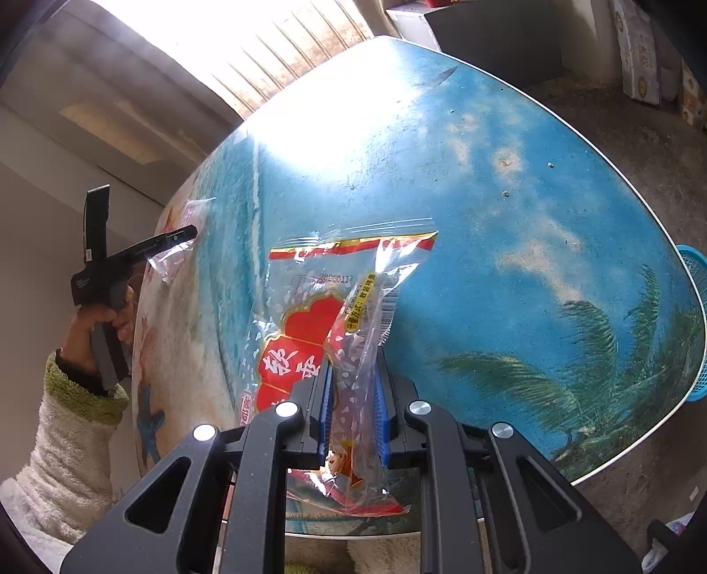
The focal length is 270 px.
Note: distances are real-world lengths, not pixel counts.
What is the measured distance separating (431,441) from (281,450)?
4.0 cm

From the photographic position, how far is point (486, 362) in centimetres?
11.2

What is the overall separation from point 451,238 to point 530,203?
0.052m

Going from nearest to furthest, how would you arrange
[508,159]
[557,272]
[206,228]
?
[557,272] < [508,159] < [206,228]

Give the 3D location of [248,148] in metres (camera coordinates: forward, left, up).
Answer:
(0.335, 0.149, 0.209)

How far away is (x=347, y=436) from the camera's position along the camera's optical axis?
0.101 m

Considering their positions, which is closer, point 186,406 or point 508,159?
point 508,159

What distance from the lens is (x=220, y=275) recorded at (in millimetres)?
246

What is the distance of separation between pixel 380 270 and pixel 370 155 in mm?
130

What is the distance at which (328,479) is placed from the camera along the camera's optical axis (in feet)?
0.336

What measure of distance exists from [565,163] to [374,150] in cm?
14.3

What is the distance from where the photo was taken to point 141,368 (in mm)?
303

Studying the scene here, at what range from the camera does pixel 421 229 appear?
15.2 cm

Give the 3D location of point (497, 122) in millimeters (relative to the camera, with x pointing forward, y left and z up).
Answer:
(147, -105, 123)

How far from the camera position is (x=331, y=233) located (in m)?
0.187

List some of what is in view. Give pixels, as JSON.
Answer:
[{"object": "blue basket", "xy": [694, 269]}, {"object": "clear bag", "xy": [336, 318]}]

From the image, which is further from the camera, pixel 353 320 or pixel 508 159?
pixel 508 159

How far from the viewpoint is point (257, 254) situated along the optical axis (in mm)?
223
